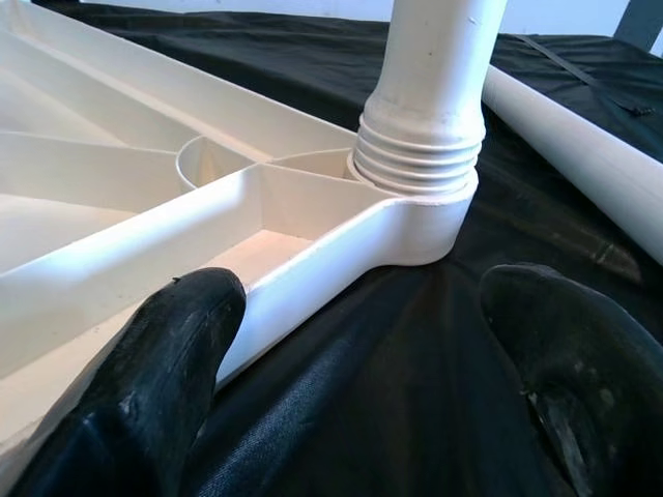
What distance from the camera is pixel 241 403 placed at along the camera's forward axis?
11.4cm

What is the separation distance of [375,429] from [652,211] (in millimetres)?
165

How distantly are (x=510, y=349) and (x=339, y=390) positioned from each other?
0.165 feet

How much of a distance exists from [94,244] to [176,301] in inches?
2.55

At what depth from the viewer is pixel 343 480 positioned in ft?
0.330

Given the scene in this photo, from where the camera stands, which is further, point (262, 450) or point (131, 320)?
point (262, 450)

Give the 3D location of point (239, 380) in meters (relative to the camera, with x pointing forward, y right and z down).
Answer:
(0.119, -0.026, 0.039)

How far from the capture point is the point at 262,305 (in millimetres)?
113

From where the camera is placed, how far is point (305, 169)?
176mm

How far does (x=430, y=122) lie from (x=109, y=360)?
11.6 cm

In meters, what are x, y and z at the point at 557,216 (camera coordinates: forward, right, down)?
(0.203, 0.112, -0.013)

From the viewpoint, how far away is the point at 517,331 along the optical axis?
0.285ft

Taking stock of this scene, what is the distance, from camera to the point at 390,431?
4.34 inches

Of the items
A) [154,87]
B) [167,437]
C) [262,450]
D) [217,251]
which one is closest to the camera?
[167,437]

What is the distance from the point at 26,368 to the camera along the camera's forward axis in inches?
4.63

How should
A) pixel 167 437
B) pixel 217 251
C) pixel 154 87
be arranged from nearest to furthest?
pixel 167 437, pixel 217 251, pixel 154 87

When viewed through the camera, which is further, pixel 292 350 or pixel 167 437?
pixel 292 350

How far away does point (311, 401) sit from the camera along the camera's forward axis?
11.6 centimetres

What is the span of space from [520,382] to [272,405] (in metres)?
0.073

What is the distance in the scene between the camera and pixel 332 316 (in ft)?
0.465

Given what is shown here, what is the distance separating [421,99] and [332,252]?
0.191 feet

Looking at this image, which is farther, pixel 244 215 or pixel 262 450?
pixel 244 215

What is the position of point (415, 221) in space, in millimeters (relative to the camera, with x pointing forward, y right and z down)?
(152, 32, -9)
